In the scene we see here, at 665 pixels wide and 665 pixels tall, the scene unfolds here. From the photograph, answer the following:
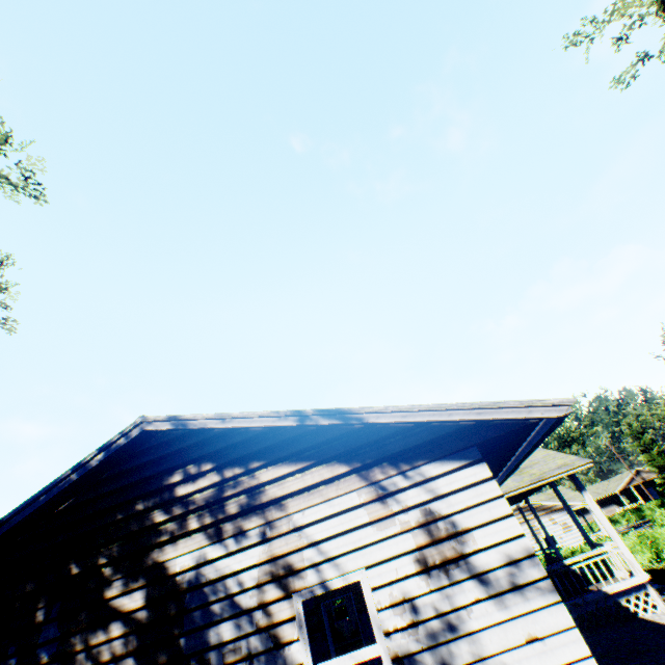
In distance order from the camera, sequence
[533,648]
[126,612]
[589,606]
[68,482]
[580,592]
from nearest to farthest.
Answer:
[533,648] < [126,612] < [68,482] < [589,606] < [580,592]

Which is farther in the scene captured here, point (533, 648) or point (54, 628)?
point (54, 628)

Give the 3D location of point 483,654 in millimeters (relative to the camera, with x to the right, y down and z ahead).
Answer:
(1694, 3604, 3727)

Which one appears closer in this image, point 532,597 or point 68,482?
point 532,597

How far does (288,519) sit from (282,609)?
1046 millimetres

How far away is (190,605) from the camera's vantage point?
468 cm

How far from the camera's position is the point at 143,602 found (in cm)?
485

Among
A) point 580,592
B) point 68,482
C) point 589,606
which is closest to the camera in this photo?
point 68,482

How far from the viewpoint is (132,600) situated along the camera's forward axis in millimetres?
4902

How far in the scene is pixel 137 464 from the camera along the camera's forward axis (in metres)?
6.11

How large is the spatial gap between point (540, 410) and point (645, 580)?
11.8 m

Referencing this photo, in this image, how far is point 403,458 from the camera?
199 inches

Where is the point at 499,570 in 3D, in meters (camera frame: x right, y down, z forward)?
(2.05, 2.92, 4.08)

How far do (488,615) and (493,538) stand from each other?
80 centimetres

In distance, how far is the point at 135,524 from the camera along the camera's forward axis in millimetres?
5512

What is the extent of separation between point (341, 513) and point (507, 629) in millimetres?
2267

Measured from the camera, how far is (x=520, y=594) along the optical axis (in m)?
3.92

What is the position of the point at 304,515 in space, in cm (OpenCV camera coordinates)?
(-41, 273, 495)

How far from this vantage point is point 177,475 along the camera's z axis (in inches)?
229

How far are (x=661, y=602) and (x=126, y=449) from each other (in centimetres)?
1593

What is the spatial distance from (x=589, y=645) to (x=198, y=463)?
11.6 m

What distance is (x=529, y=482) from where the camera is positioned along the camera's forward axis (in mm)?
12469
